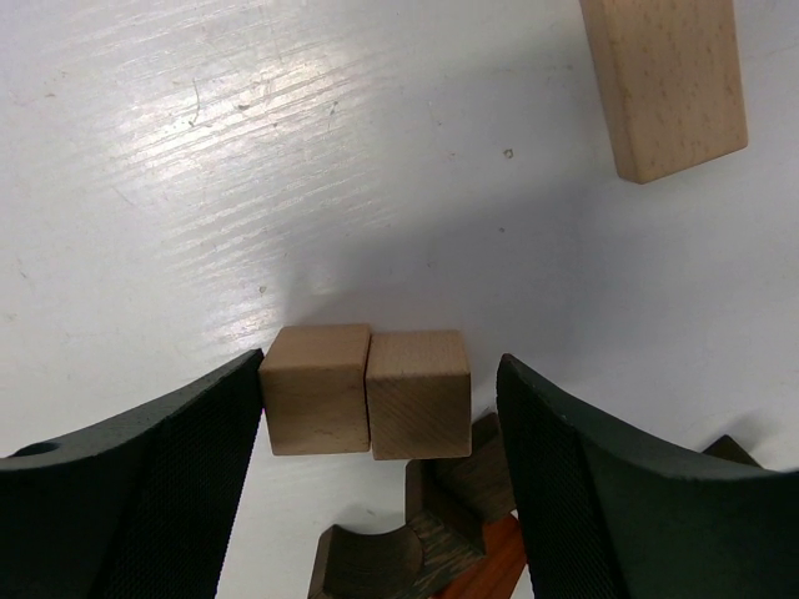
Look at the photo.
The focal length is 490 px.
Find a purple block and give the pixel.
Purple block not found
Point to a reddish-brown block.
<499, 567>
